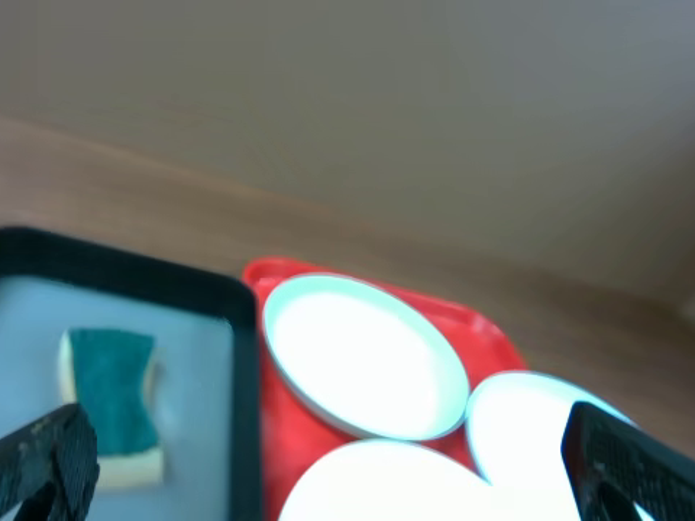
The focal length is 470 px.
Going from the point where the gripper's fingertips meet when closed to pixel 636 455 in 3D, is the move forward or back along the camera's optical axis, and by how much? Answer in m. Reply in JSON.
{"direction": "back", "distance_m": 0.020}

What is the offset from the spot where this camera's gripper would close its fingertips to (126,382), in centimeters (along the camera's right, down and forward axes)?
(-11.8, 3.4, 16.1)

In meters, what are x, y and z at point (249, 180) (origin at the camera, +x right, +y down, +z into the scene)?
(-0.129, -0.106, 0.615)

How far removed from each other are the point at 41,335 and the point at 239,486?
0.16 meters

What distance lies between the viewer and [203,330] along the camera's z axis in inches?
13.90

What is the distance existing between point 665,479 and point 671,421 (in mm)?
601

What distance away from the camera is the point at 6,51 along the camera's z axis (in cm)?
47.3

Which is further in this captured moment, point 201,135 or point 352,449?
point 201,135

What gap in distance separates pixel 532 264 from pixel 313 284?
1.635ft

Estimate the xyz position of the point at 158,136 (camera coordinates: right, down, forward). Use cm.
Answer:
(-22.8, -14.9, 55.7)

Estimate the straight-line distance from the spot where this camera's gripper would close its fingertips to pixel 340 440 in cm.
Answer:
24.7

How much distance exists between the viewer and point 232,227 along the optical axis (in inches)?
19.86

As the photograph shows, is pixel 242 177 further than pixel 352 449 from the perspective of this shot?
Yes

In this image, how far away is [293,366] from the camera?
0.36 meters

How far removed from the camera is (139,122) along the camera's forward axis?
1.779 feet

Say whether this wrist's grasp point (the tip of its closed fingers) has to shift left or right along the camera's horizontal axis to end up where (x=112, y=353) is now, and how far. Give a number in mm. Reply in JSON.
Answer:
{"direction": "left", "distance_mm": 132}

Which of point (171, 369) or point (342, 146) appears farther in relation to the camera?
point (342, 146)

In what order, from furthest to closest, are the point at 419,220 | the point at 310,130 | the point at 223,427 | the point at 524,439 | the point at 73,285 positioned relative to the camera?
the point at 419,220 > the point at 310,130 > the point at 524,439 > the point at 73,285 > the point at 223,427

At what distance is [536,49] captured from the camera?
597mm

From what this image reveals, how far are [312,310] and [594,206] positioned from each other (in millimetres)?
566

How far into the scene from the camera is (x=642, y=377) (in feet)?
2.03

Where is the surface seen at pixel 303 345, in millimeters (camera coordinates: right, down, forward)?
(-37, 70, 390)

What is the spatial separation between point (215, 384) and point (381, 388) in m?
0.14

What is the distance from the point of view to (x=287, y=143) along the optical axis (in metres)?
0.60

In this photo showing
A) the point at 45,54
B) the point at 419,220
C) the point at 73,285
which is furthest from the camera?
the point at 419,220

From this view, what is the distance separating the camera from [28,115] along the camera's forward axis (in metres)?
0.51

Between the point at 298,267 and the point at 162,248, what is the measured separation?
0.13m
